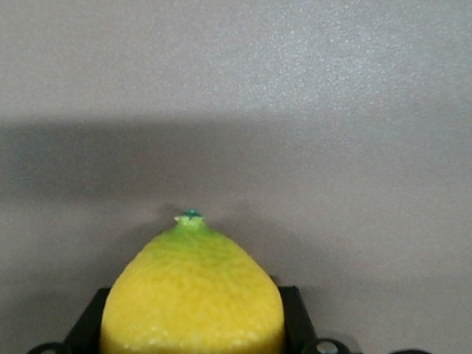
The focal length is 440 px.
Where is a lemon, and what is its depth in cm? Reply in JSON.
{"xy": [193, 319], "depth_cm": 11.2}
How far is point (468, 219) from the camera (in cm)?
16.1
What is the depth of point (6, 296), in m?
0.16
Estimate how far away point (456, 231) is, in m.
0.16
